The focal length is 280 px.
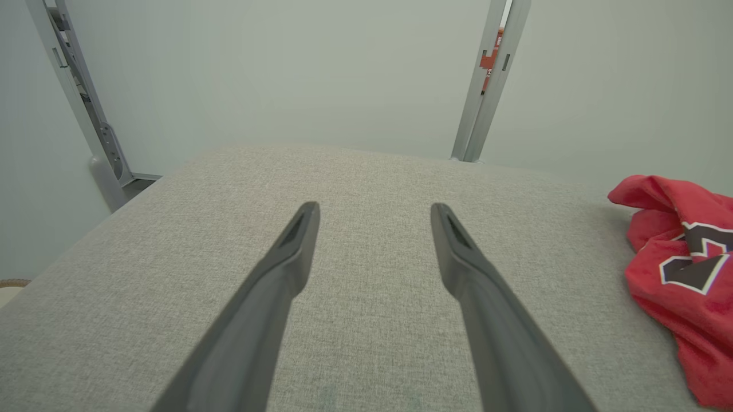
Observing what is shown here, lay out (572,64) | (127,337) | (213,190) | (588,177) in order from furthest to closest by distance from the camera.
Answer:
1. (588,177)
2. (572,64)
3. (213,190)
4. (127,337)

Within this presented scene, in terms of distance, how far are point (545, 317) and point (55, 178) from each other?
801mm

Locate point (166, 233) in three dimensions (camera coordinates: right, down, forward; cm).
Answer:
(-18.5, 3.4, 25.8)

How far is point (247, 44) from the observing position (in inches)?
24.90

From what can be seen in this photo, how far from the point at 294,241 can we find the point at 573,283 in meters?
0.252

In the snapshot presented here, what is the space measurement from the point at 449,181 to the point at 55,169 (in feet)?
2.360

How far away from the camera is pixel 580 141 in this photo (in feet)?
2.259

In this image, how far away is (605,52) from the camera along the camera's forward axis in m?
0.580

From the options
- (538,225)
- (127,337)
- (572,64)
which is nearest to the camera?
(127,337)

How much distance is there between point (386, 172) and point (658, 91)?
72.2 cm

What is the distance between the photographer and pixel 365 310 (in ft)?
0.658

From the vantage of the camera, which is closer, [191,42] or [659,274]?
[659,274]

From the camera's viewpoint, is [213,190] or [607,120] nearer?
[213,190]

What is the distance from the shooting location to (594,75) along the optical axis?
607 millimetres

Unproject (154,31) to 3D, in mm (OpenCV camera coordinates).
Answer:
(-489, -383, 628)

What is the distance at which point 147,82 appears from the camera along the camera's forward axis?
69.3 cm

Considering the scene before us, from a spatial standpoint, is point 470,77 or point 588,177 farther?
point 588,177

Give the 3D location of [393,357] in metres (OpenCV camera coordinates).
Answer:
(0.018, 0.103, 0.177)

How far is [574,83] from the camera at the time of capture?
2.031 ft

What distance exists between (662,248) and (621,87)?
0.592 meters

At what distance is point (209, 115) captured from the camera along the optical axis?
731mm

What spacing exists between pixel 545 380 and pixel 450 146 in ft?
2.372

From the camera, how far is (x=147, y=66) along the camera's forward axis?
2.204 feet
